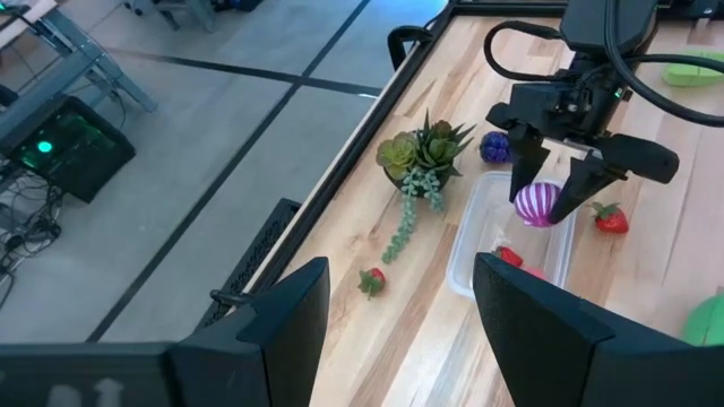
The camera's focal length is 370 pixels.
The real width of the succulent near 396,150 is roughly 60 mm.
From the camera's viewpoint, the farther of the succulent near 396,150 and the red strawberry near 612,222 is the succulent.
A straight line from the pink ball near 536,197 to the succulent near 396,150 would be 199 mm long.
